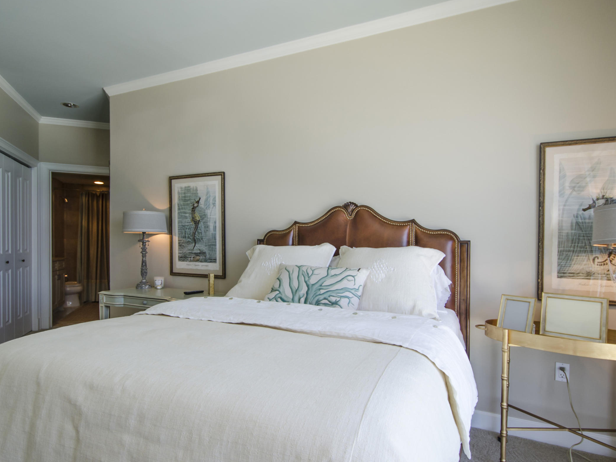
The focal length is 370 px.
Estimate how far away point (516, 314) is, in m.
1.998
